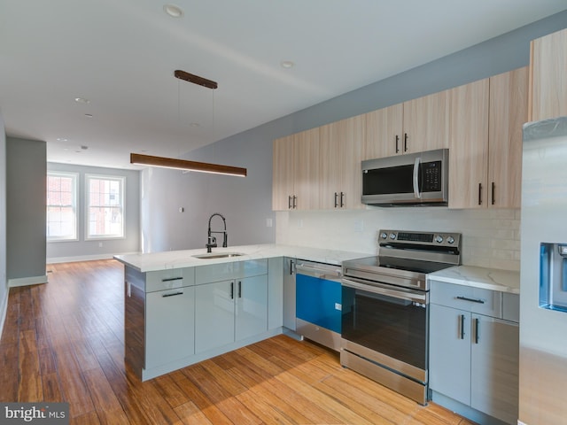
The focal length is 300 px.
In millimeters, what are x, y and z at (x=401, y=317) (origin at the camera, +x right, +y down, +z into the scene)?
(869, 771, 2199)

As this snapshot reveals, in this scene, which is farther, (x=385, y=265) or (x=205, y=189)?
(x=205, y=189)

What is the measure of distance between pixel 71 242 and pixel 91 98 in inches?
249

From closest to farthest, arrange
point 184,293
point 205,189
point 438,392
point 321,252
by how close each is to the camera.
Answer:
point 438,392 < point 184,293 < point 321,252 < point 205,189

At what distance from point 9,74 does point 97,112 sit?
111cm

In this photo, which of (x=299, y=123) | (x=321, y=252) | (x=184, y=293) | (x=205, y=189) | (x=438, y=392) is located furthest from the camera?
(x=205, y=189)

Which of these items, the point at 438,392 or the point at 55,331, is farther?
the point at 55,331

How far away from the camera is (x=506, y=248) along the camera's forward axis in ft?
7.29

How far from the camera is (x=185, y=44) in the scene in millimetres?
2410

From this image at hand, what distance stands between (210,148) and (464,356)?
5.22 metres

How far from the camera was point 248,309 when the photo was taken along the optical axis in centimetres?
301

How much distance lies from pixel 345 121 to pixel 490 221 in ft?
5.07

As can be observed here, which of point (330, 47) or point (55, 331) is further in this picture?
point (55, 331)

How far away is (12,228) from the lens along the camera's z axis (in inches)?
219

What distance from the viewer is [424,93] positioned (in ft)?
8.98

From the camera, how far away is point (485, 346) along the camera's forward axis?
1.84 meters

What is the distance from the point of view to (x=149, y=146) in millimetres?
6000

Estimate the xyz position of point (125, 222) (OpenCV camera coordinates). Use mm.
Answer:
(-4864, 313, 9211)

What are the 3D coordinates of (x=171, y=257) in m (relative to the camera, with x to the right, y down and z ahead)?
(-1.05, 0.42, 2.82)

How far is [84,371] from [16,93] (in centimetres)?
311

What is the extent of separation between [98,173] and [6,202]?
3.32 metres

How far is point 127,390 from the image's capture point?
2287mm

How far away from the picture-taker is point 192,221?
21.1ft
